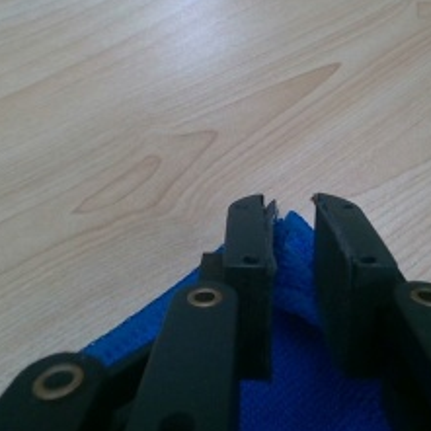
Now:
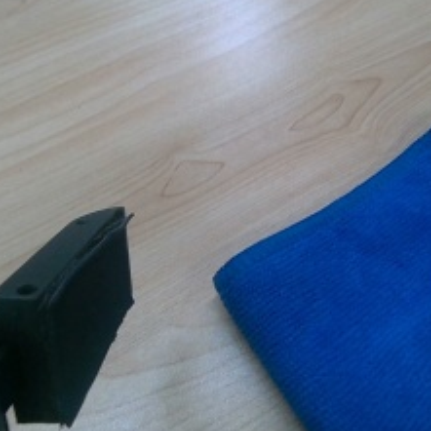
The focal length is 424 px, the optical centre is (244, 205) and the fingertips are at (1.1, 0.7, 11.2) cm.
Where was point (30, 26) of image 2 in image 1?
out of view
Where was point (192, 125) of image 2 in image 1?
out of view
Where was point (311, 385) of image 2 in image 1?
out of view
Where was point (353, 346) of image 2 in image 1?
out of view
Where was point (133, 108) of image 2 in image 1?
out of view
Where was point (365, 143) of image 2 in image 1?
[176, 231]
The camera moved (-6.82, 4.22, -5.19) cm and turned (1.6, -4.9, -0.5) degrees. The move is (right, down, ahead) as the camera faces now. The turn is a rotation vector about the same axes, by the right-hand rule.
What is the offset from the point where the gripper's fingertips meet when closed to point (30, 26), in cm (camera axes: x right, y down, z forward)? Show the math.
Match in image 1: out of view, so can't triangulate
Estimated depth ≈ 23.9 cm
Right of the camera ≈ -12.2 cm
Down from the camera ≈ -10.2 cm
Offset = (right, down, depth) - fingertips = (-12.2, -10.2, 23.9) - (1.1, 0.7, 11.2) = (-13.3, -10.9, 12.7) cm
Would the fingertips close on that exact spot? no
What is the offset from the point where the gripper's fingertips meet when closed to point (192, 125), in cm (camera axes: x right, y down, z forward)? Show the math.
Match in image 1: out of view, so can't triangulate
Estimated depth ≈ 20.2 cm
Right of the camera = (x - centre x) × depth / focal length = (192 - 244) × 20.2 / 424 = -2.5 cm
Down from the camera = (y - centre y) × depth / focal length = (125 - 205) × 20.2 / 424 = -3.8 cm
Offset = (right, down, depth) - fingertips = (-2.5, -3.8, 20.2) - (1.1, 0.7, 11.2) = (-3.6, -4.5, 9.0) cm
Would the fingertips close on that exact spot? no
